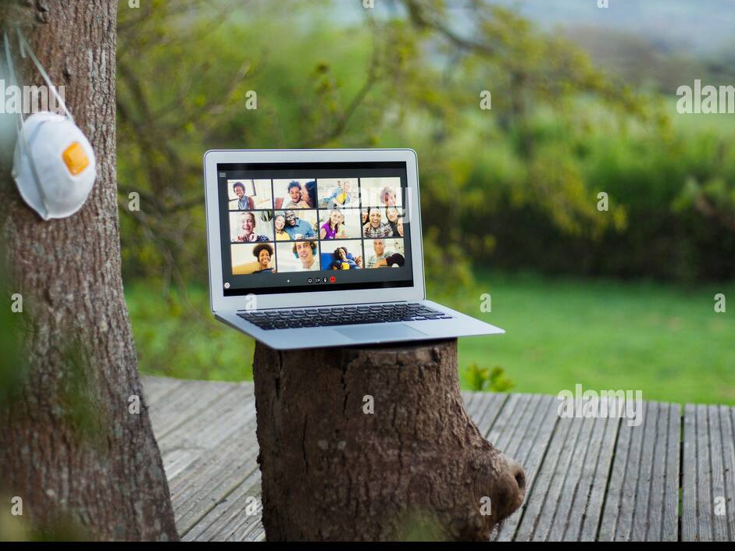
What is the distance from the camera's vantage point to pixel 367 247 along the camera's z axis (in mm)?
2433

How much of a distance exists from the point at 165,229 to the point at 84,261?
2.62m

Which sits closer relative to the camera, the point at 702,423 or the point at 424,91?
the point at 702,423

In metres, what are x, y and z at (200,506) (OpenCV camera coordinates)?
(-0.49, 0.68, 2.92)

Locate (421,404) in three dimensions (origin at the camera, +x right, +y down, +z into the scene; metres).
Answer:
(0.12, 0.28, 2.12)

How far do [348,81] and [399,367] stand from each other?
22.5 feet

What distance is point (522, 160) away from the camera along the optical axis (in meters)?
8.17

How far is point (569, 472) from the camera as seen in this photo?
320cm

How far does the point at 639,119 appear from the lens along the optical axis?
16.3ft

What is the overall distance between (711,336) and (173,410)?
4846 millimetres

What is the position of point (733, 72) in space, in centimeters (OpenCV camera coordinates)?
(303, -168, 803)

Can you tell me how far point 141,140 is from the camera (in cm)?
462

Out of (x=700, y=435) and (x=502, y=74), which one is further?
(x=502, y=74)

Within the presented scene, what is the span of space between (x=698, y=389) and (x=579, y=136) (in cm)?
248

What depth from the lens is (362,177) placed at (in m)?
2.45

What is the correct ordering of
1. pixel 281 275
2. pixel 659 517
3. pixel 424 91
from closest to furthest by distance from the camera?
pixel 281 275
pixel 659 517
pixel 424 91

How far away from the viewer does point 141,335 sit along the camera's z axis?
546 cm

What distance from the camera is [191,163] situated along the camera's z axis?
4828 mm

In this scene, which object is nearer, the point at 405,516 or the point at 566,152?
the point at 405,516

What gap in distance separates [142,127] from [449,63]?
5.89ft

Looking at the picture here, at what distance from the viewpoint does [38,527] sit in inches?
75.2

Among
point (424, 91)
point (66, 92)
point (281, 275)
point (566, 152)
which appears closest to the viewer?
point (66, 92)

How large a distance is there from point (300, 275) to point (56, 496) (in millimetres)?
761
